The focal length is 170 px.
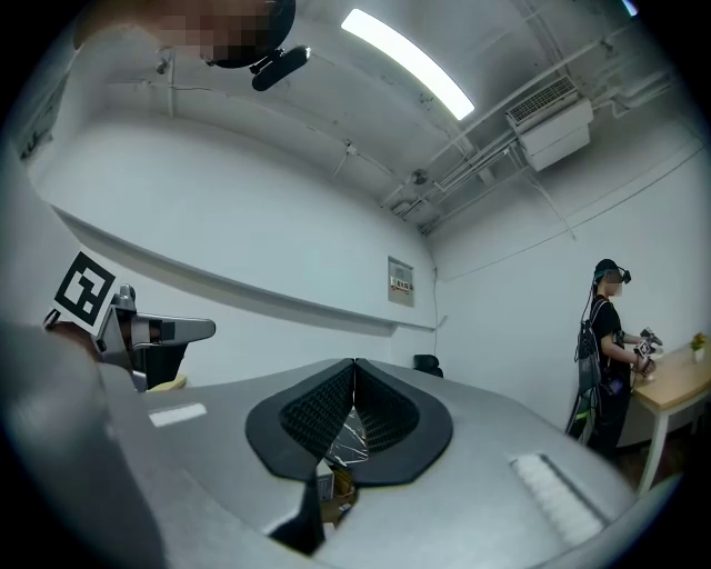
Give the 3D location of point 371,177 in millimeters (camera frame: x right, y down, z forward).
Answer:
(191, -1252, 1891)

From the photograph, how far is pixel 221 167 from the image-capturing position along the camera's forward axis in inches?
43.91

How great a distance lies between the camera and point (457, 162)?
5.314 ft

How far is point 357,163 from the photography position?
173.7cm

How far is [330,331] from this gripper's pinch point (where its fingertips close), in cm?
137.1

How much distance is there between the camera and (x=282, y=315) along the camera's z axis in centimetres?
122.4

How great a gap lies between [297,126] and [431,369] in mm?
2986

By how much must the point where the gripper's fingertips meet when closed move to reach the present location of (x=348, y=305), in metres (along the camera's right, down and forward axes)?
(-0.061, 0.179, 1.295)

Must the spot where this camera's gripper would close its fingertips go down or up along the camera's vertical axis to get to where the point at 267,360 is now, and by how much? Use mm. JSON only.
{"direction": "down", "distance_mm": 546}

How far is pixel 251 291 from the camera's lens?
114.7 cm

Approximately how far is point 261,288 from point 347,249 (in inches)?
33.47

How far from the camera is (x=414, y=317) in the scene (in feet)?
5.921

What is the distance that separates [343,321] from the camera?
1498 millimetres

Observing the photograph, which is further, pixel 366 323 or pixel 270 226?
pixel 366 323

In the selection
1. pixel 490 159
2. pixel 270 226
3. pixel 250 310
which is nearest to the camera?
pixel 250 310

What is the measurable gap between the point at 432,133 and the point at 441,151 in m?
0.345

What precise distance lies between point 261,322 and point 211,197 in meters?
1.091

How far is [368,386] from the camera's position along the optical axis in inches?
3.75

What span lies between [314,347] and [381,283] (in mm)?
884

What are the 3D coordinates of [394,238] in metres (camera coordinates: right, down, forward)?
(0.498, -0.508, 2.086)

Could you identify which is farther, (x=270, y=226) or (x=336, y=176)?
(x=336, y=176)

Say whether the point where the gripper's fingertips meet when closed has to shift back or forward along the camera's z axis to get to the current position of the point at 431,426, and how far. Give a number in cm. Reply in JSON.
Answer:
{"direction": "back", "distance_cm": 5.9}

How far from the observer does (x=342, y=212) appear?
1729 millimetres

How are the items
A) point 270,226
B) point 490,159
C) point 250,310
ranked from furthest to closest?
point 490,159
point 270,226
point 250,310

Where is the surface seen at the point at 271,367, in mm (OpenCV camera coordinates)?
(-613, 649, 1049)

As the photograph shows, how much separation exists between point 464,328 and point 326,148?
102.82 inches

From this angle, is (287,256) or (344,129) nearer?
(287,256)
